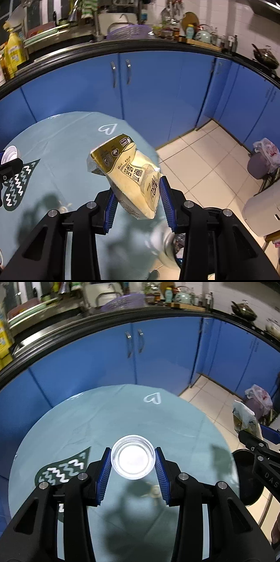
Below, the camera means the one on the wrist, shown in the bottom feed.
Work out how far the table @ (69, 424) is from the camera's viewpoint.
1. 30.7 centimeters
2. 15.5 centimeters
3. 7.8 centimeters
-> 1
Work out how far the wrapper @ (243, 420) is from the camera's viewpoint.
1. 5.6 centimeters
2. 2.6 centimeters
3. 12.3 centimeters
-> 3
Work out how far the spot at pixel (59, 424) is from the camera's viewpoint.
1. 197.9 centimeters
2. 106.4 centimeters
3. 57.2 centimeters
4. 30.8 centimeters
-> 4
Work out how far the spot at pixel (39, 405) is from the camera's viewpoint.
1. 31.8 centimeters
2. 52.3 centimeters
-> 1
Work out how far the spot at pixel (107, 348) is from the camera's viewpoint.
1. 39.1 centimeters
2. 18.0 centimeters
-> 1
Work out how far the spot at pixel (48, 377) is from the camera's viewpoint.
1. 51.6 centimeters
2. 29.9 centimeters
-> 2
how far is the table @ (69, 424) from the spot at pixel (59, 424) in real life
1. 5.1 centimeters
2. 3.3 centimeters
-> 2
